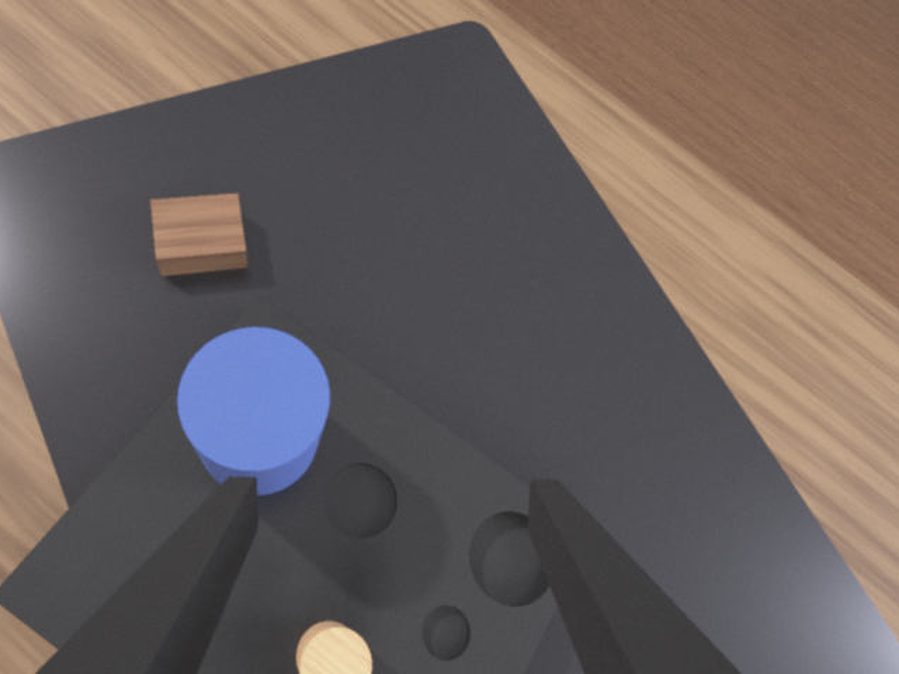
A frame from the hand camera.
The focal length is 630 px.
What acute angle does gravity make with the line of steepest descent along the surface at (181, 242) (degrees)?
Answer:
90 degrees.
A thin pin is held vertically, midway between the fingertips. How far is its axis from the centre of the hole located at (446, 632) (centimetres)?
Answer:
6.0 cm.
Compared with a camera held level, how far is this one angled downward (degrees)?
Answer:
64 degrees.
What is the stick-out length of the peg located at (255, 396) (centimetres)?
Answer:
6.6 cm.
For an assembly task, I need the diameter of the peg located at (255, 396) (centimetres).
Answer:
5.3 cm.
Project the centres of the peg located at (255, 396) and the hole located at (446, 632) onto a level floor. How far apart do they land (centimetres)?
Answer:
11.8 cm.
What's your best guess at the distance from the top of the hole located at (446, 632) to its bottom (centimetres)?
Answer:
0.6 cm.
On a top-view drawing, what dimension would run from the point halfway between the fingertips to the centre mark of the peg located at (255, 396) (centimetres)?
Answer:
5.8 cm.
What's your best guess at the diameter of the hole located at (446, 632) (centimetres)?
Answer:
2.1 cm.
